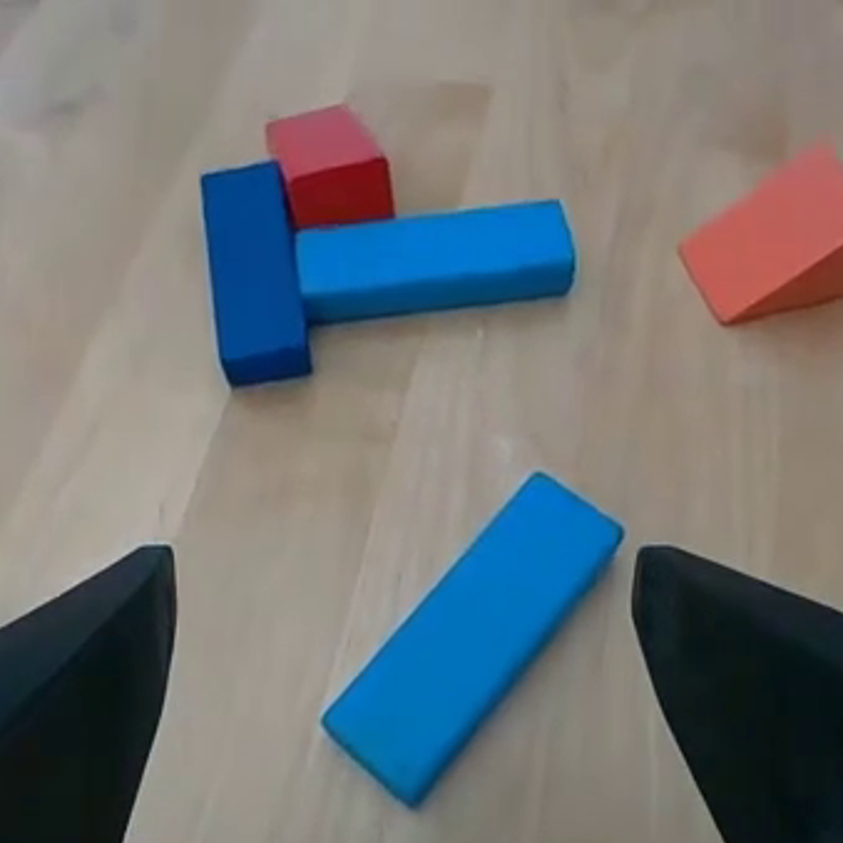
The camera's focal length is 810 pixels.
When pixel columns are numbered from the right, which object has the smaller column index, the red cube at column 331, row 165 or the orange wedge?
The orange wedge.
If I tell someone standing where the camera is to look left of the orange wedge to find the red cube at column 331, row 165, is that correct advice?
Yes.
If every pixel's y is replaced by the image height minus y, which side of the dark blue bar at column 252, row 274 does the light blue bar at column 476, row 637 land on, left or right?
Right.
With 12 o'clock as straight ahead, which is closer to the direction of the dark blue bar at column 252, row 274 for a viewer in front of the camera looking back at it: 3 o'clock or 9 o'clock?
3 o'clock.
